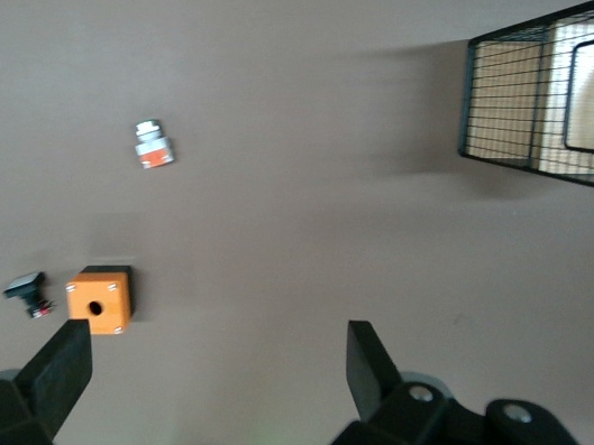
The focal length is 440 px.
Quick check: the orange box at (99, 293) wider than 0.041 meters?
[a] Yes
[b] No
[a] Yes
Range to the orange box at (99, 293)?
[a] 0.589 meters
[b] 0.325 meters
[a] 0.589 meters
